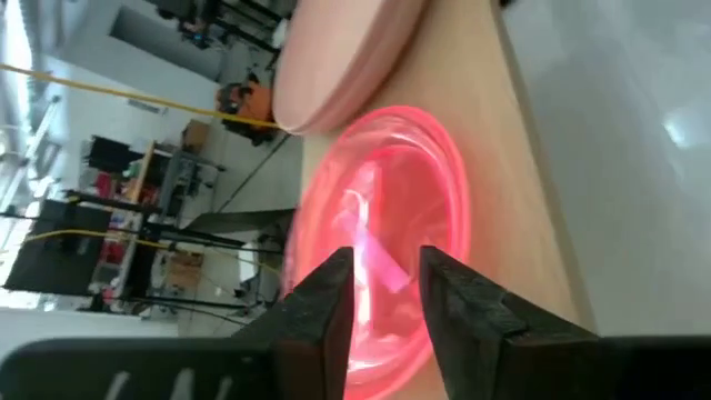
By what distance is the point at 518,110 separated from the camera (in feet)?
0.481

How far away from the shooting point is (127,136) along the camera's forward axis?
4.538 metres

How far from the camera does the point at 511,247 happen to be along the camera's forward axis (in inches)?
5.23

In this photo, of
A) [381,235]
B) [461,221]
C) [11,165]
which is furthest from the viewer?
[11,165]

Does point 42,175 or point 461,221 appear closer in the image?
point 461,221

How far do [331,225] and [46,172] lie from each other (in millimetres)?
5407

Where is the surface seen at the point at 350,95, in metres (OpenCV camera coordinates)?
(-0.005, -0.072, 0.237)

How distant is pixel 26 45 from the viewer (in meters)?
4.141

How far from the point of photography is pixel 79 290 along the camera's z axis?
209.8 cm

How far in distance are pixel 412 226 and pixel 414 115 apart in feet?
0.192

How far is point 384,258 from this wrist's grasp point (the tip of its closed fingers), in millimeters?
83

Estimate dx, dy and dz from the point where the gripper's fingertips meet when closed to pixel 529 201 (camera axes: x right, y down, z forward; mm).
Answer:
(53, -20, 23)

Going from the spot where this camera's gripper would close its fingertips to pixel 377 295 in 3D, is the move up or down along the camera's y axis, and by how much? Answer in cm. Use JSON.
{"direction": "down", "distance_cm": 2.9}

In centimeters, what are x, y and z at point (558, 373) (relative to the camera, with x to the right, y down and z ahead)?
(2.5, 2.1, 4.4)

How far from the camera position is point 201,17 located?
3246mm

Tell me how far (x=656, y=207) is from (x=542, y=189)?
0.148 meters

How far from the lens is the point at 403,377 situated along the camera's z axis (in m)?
0.157

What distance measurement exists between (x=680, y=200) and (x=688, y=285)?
0.049 meters

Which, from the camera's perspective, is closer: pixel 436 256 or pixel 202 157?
pixel 436 256

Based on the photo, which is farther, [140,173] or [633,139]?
[140,173]

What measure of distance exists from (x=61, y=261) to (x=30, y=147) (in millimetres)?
3025

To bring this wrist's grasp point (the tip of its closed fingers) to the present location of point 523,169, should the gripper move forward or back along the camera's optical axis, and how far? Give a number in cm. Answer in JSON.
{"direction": "forward", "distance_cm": 2.8}

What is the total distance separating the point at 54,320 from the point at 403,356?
4.895 m

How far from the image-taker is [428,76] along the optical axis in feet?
0.660

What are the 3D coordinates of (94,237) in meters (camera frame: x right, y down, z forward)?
(-1.646, 0.211, 2.225)

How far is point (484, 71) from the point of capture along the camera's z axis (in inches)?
6.58

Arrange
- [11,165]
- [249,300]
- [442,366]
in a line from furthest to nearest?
[11,165] > [249,300] > [442,366]
